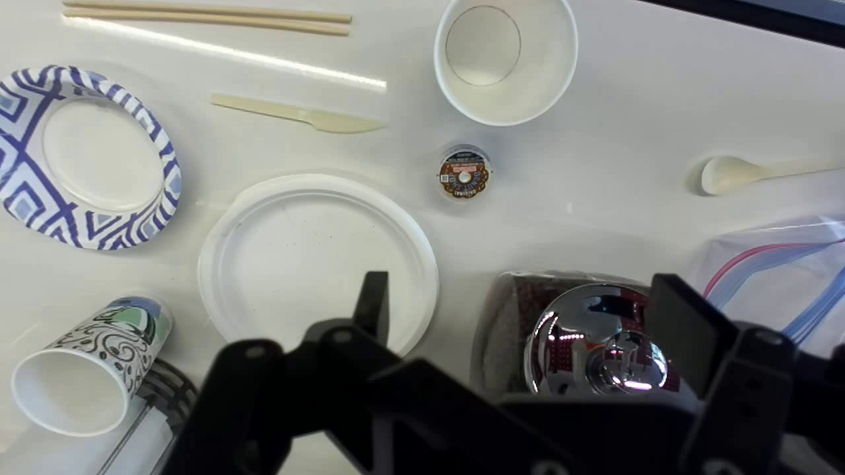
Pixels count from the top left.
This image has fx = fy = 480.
1. The paper cup at pixel (77, 378) less wide than 0.15 m?
yes
